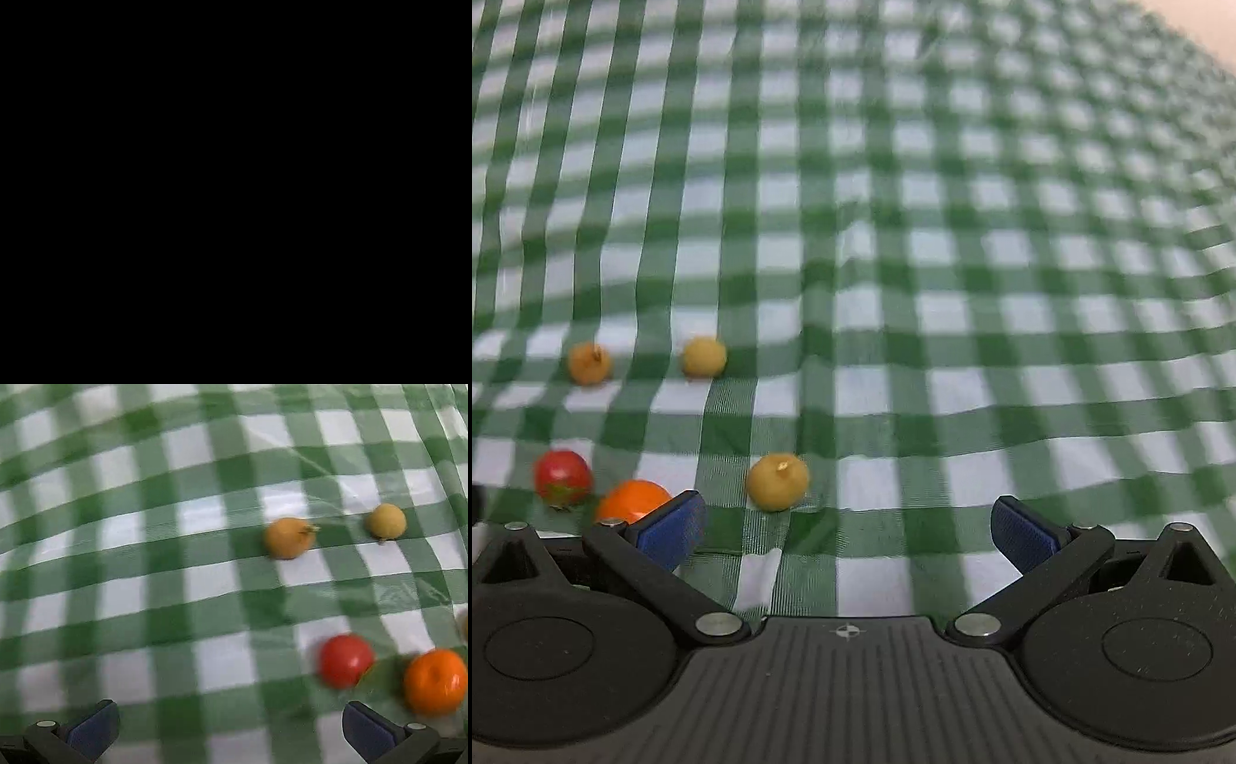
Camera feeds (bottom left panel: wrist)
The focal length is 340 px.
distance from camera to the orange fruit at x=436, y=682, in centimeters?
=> 15.2 cm.
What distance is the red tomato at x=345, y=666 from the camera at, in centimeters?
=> 17.1 cm.
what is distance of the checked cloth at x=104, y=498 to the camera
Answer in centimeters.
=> 26.0 cm.
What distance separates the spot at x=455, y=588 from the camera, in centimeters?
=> 21.1 cm.
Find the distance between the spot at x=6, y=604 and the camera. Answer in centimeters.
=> 22.2 cm.
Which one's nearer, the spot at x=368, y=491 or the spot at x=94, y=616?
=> The spot at x=94, y=616.
